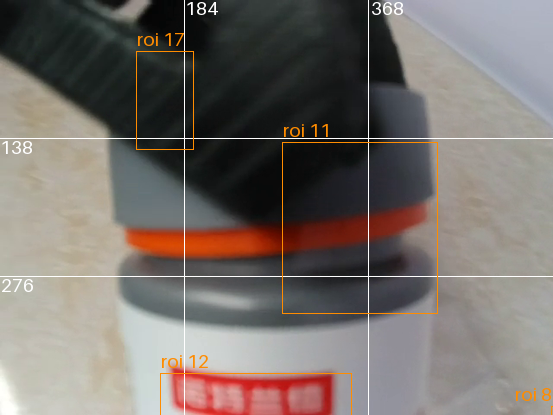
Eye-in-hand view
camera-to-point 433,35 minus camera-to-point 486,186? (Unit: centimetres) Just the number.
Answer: 19.7
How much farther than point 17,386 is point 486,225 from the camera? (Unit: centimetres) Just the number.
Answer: 13.7
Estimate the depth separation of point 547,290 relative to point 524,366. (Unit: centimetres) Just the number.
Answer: 4.8
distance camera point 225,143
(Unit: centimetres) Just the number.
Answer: 3.6
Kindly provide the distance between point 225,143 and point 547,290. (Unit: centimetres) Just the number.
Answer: 42.1
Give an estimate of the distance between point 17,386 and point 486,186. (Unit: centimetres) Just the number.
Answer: 45.8
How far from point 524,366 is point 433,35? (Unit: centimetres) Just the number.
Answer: 50.8
